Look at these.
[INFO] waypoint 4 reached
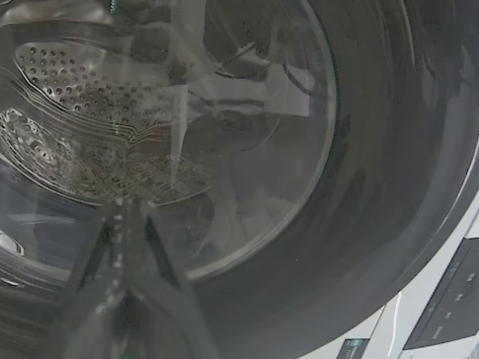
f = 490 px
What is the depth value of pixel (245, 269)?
40.6 centimetres

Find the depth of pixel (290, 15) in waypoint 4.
30.6 centimetres

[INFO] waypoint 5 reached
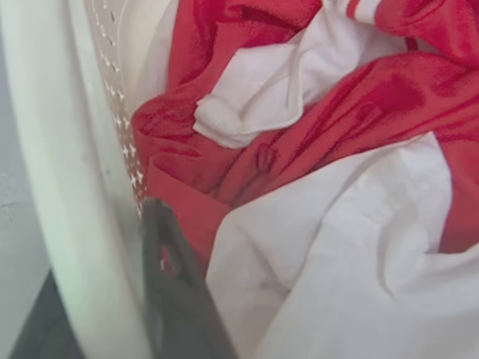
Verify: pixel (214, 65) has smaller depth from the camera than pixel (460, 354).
no

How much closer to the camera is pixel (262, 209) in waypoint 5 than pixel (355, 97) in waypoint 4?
12.7 centimetres

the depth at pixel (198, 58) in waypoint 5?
23.5 centimetres

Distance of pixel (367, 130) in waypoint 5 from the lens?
21.1 centimetres

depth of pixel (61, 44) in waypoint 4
33.6 centimetres

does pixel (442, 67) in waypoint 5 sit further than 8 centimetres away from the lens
yes

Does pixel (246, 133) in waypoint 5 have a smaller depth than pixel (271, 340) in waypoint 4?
yes

